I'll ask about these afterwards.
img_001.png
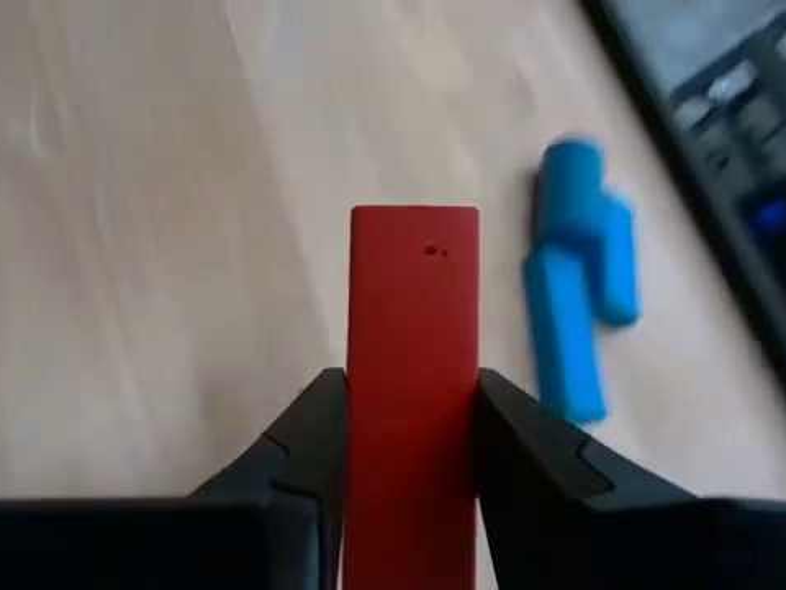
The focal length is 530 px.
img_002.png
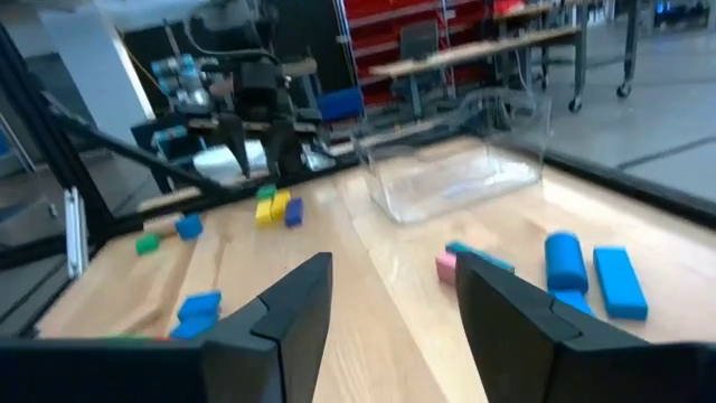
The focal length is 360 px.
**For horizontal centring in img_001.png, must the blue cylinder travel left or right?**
Left.

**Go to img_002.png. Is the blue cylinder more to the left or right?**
Right.

